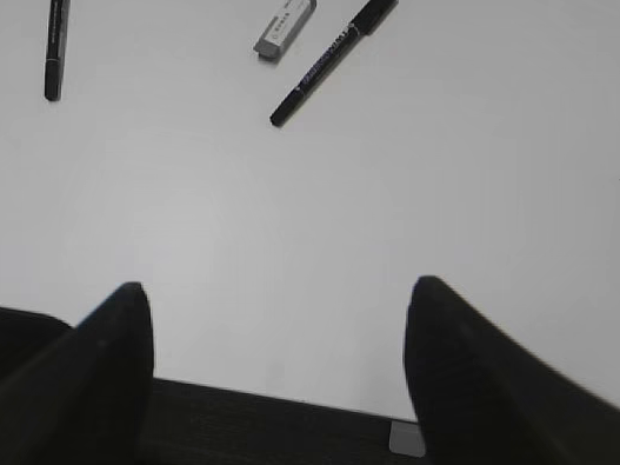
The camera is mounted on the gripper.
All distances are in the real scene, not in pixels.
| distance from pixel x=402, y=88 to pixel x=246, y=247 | 14.8 cm |
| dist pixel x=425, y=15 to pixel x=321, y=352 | 24.3 cm |
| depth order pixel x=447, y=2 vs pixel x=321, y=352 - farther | pixel x=447, y=2 |
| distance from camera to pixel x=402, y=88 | 37.9 cm |
